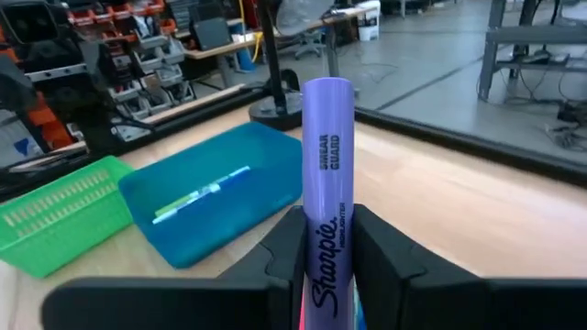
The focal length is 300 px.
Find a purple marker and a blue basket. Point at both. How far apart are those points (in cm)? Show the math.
Purple marker: at (326, 92), depth ≈ 9.2 cm
Blue basket: at (255, 147), depth ≈ 41.0 cm
Offset across the image ≈ 6.3 cm
Depth offset = 41.0 - 9.2 = 31.8 cm
Distance = √(offset across the image² + depth offset²) = √(6.3² + 31.8²) = 32.4 cm
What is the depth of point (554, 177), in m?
0.304
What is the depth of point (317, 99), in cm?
9.3
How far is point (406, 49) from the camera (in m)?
3.981
